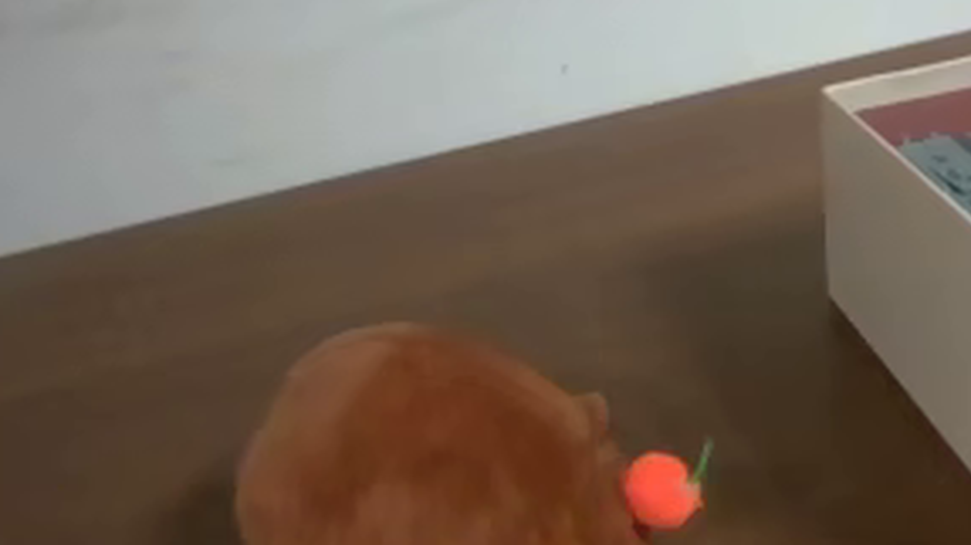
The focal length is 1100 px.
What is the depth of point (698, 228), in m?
0.516
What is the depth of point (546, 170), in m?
0.589
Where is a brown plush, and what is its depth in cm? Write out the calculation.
Position in the image: (431, 475)
Opposite edges: (242, 527), (622, 459)
Apparent span = sqrt((622 - 242)^2 + (527 - 459)^2) = 386 px
Physical span ≈ 10.4 cm
Distance = focal length * physical span / apparent span = 1100 * 10.4 / 386 = 29.6 cm
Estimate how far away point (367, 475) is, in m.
0.284
